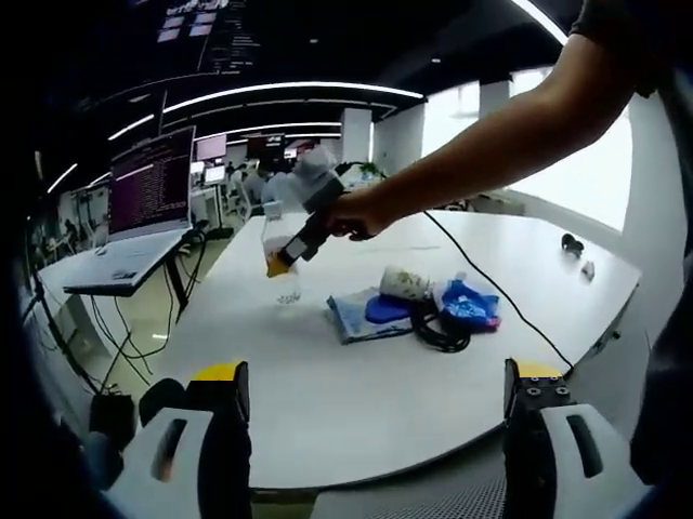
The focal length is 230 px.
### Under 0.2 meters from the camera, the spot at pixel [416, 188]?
no

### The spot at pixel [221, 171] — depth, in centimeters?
268.5 centimeters or so.

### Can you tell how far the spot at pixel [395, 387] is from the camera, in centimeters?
Approximately 27.2 centimeters.

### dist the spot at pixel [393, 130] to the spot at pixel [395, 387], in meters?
The distance is about 6.365 meters.

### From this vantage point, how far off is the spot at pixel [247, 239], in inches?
30.3 inches from the camera.

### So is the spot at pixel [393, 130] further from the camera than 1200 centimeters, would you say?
no

